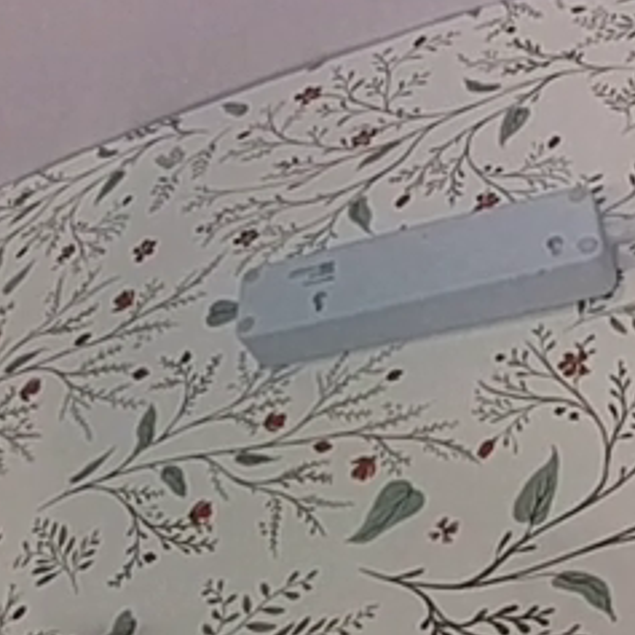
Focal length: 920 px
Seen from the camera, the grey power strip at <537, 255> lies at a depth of 36.3 centimetres.
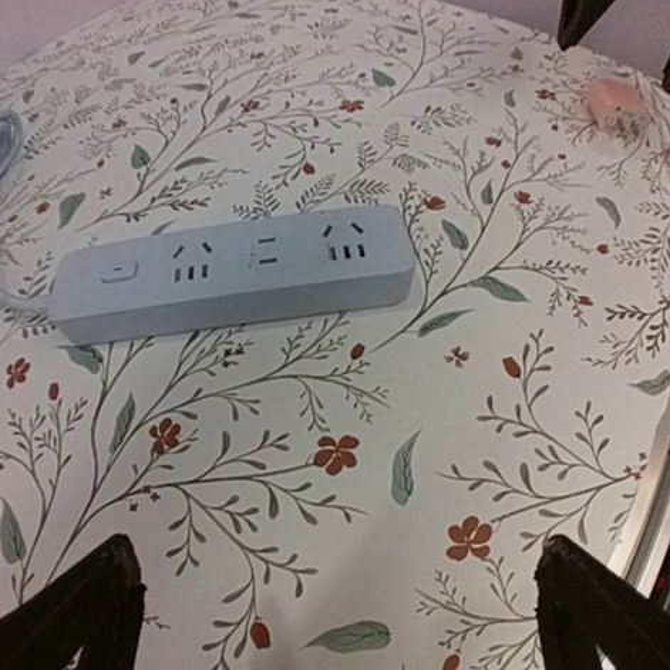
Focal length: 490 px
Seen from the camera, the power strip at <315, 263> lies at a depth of 20.9 centimetres.
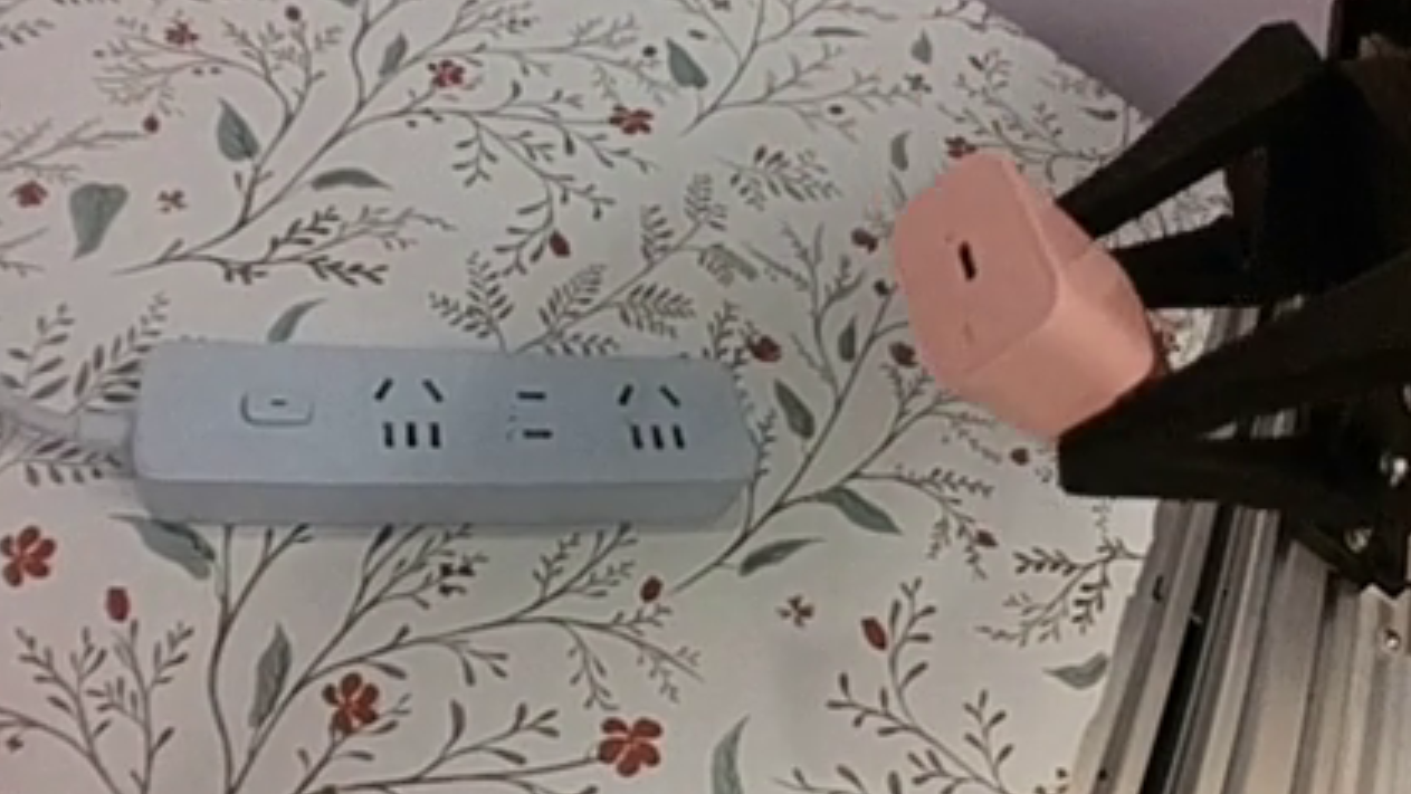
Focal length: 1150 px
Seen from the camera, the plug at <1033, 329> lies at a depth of 17.4 centimetres.
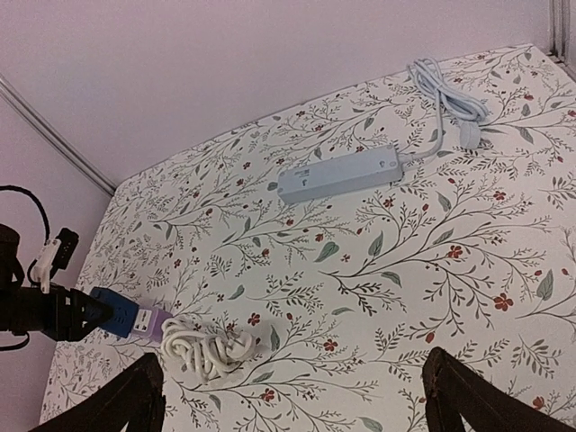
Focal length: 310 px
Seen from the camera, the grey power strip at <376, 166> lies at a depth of 36.9 centimetres.
